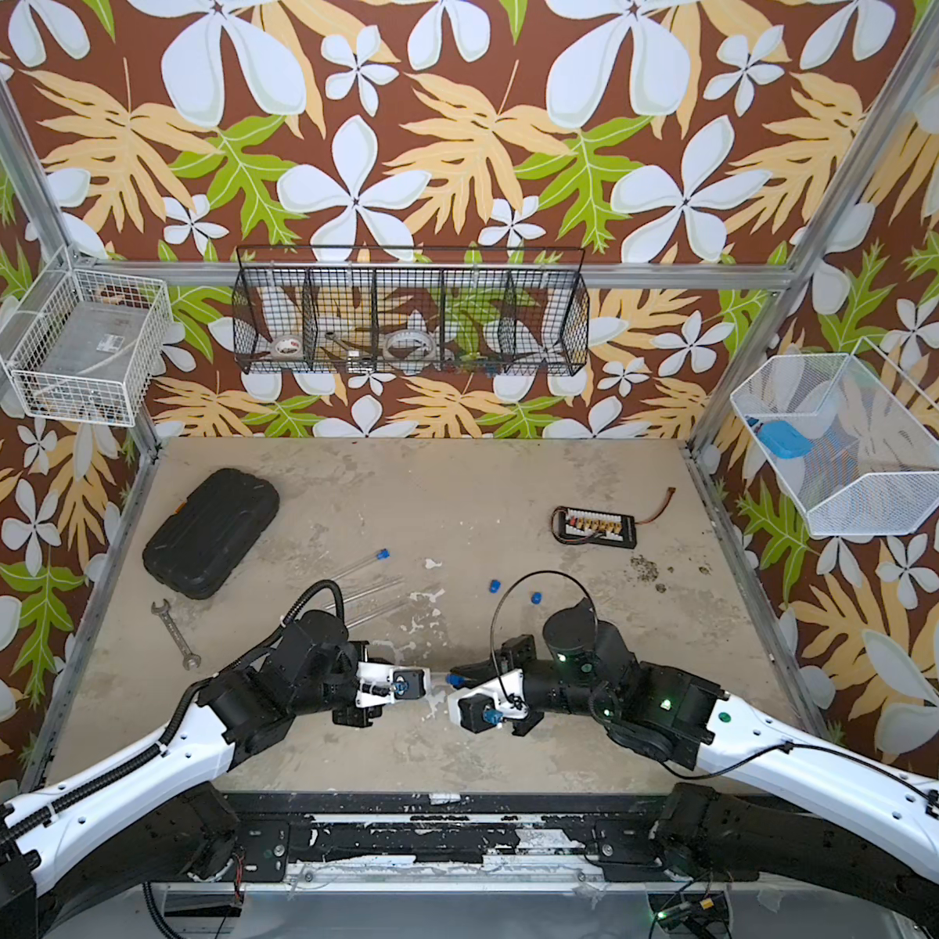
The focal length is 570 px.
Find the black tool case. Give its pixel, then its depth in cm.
(212, 533), 100.5 cm
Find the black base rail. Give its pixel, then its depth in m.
(570, 838), 0.768 m
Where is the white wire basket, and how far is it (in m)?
(88, 347), 0.873 m
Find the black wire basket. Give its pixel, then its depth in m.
(466, 311), 1.004 m
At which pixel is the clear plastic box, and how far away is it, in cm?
(98, 340), 87.5 cm
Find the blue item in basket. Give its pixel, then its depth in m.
(786, 442), 0.868 m
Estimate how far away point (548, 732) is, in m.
0.858
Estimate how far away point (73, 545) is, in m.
0.993
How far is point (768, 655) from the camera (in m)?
0.956
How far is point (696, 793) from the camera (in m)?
0.675
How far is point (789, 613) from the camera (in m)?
0.990
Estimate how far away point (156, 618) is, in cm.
97.2
